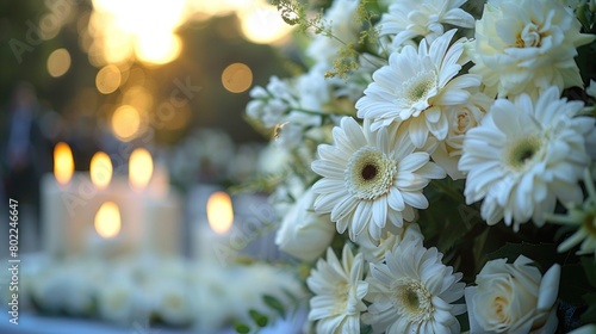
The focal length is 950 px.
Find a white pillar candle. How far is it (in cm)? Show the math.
Location: (215, 230)
Opposite edges: (210, 261), (221, 191)
Size in the image = √((221 − 210)² + (261 − 191)²) = 71 px
Real size ≈ 9.4 cm
Depth = focal length × real size / size in the image = 950 × 9.4 / 71 = 125.8 cm
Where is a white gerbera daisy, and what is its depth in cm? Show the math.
Location: (371, 179)
Opposite edges: (312, 186), (444, 173)
Size in the image = √((444 − 312)² + (186 − 173)²) = 133 px
Real size ≈ 9.7 cm
Depth = focal length × real size / size in the image = 950 × 9.7 / 133 = 69.3 cm
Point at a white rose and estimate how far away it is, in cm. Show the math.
Location: (305, 230)
Opposite edges: (302, 259), (309, 189)
Size in the image = √((309 − 302)² + (259 − 189)²) = 70 px
Real size ≈ 5.8 cm
Depth = focal length × real size / size in the image = 950 × 5.8 / 70 = 78.7 cm
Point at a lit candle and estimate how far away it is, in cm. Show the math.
Location: (63, 204)
Opposite edges: (61, 255), (66, 144)
Size in the image = √((66 − 61)² + (255 − 144)²) = 111 px
Real size ≈ 15.5 cm
Depth = focal length × real size / size in the image = 950 × 15.5 / 111 = 132.7 cm
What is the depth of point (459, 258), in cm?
75.3
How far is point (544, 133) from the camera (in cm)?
64.5
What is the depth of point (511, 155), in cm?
64.9
